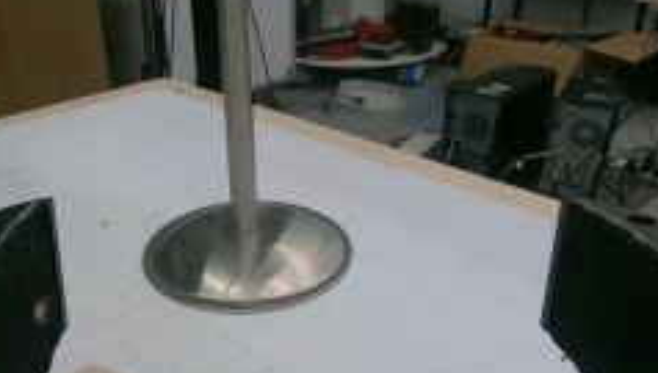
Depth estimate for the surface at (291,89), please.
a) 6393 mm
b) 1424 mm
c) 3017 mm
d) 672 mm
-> c) 3017 mm
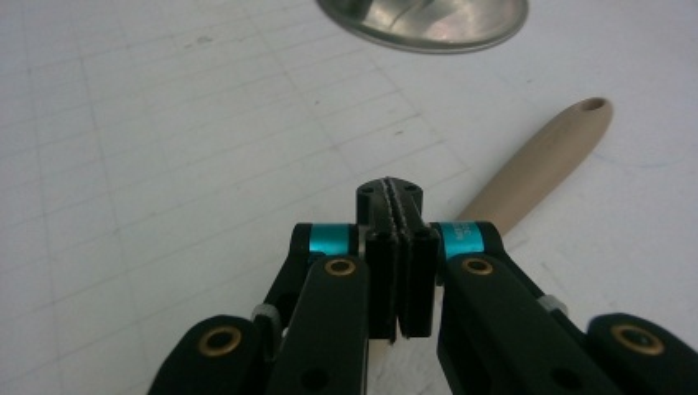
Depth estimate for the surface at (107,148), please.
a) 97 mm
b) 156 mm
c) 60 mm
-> b) 156 mm
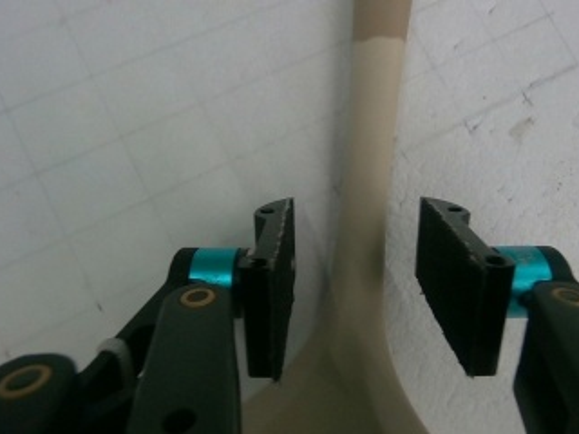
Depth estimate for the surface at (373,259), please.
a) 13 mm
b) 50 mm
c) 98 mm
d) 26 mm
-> c) 98 mm
